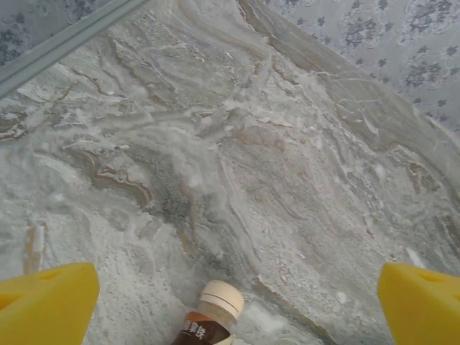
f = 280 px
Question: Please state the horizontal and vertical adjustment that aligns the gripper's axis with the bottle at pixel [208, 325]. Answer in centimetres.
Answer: You'd move 1.8 centimetres to the left and 10.1 centimetres down.

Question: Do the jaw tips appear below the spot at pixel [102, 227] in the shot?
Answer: Yes.

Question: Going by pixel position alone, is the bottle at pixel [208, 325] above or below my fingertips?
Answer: The bottle at pixel [208, 325] appears below the fingertips in the picture.

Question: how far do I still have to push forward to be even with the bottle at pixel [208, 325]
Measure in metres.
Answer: The bottle at pixel [208, 325]: 0.056 metres.

